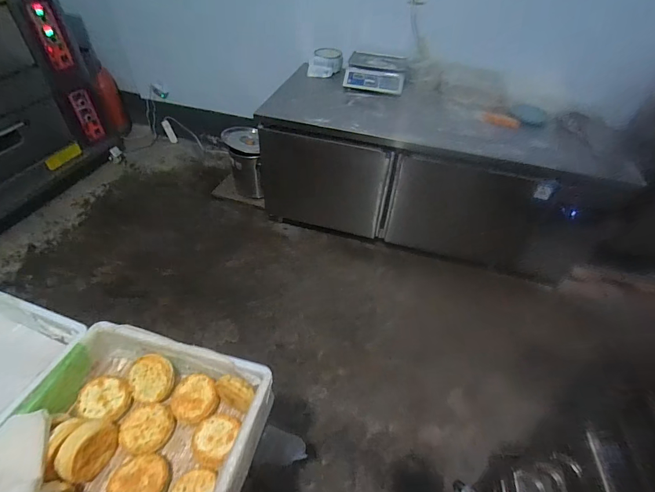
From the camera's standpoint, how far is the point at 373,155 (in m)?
2.012

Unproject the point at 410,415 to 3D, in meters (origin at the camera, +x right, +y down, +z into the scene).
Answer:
(0.363, 0.745, 1.558)

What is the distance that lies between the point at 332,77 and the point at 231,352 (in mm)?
1715

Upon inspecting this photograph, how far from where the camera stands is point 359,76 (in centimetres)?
205.1

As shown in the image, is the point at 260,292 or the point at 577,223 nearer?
the point at 577,223

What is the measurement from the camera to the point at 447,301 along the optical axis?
209.3 centimetres

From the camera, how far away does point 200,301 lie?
2.091 m

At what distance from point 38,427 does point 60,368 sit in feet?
0.379

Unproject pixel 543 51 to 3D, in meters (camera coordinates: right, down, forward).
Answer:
(1.116, -0.999, 1.829)

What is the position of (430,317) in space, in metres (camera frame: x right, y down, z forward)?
(0.605, 0.418, 2.087)

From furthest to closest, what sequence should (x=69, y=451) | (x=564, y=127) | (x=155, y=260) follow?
1. (x=155, y=260)
2. (x=564, y=127)
3. (x=69, y=451)

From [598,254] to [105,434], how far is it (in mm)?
2036

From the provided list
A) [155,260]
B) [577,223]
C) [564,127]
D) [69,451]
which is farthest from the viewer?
[155,260]

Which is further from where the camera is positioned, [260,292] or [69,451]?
[260,292]

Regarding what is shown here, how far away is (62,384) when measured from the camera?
0.702m

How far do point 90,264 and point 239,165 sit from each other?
1127 mm

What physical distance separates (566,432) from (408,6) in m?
2.386

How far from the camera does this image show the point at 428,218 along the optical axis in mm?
2128

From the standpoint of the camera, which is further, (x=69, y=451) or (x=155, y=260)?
(x=155, y=260)

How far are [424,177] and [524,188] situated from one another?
0.496 meters

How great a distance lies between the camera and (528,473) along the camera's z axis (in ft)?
3.537

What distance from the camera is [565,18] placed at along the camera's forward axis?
1666 mm

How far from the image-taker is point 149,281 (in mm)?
2202
